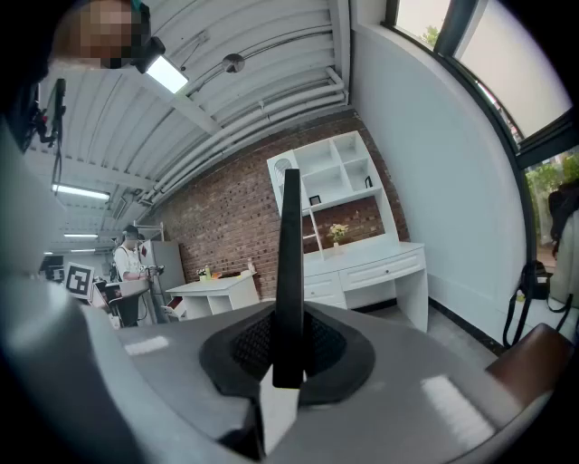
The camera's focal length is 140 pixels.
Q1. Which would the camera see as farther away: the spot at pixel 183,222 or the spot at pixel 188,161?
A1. the spot at pixel 183,222

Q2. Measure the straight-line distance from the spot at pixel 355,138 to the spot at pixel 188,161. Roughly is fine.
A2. 2.4 m

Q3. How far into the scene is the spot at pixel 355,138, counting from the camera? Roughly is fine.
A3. 1.2 m

